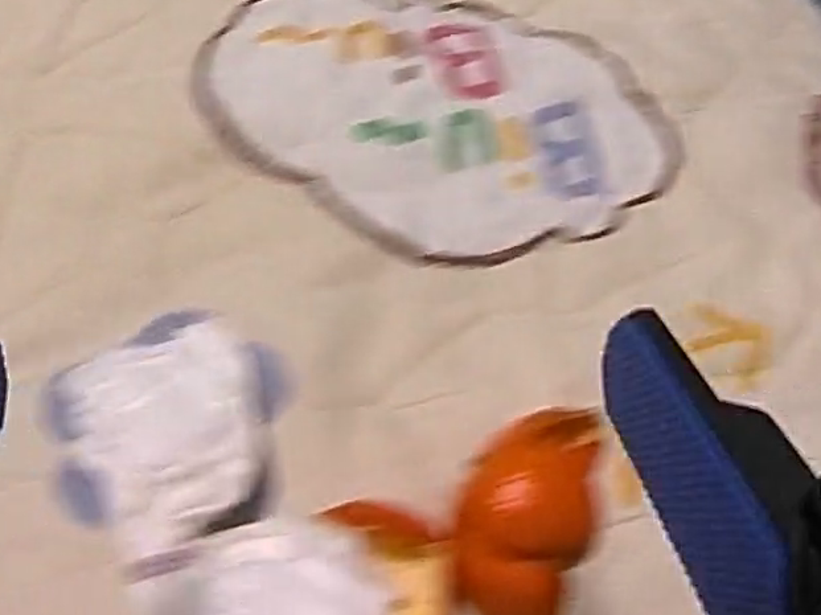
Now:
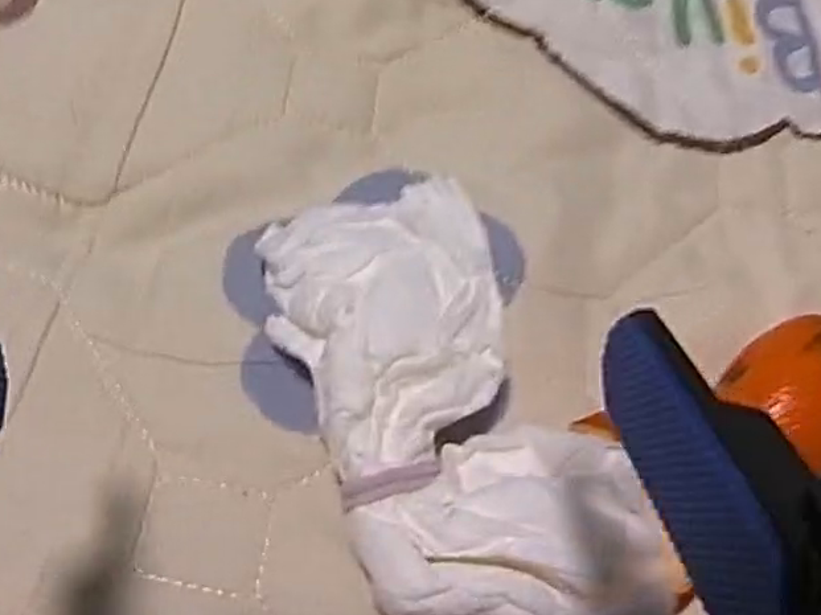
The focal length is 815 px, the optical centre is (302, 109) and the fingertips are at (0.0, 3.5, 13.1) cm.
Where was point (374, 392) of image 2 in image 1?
[147, 495]
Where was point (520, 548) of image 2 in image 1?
[256, 614]
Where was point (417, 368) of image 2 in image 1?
[180, 475]
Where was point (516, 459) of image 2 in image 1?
[264, 544]
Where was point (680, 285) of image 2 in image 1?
[438, 389]
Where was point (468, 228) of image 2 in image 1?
[224, 361]
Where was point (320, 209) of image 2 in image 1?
[113, 351]
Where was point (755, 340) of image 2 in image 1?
[489, 435]
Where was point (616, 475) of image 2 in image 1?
[350, 554]
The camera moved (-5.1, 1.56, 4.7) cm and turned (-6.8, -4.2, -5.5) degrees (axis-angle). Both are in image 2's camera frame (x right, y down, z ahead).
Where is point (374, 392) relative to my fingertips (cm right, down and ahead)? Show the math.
Same point in image 1: (147, 495)
Lens distortion: too large to triangulate
Depth: about 16.3 cm
Right of the camera: about 1.5 cm
Down from the camera: about 5.9 cm
From the fingertips = (right, down, depth) - fingertips = (1.5, 5.9, 16.3) - (0.0, 3.5, 13.1) = (1.5, 2.4, 3.2) cm
If I closed now, would that point be between the fingertips? no
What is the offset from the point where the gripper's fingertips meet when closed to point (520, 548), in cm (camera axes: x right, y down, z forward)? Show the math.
Same point in image 1: (256, 614)
Lens distortion: too large to triangulate
Depth: about 13.6 cm
Right of the camera: about 4.2 cm
Down from the camera: about 8.4 cm
From the fingertips = (right, down, depth) - fingertips = (4.2, 8.4, 13.6) - (0.0, 3.5, 13.1) = (4.2, 4.9, 0.5) cm
If I closed now, would that point be between the fingertips? no
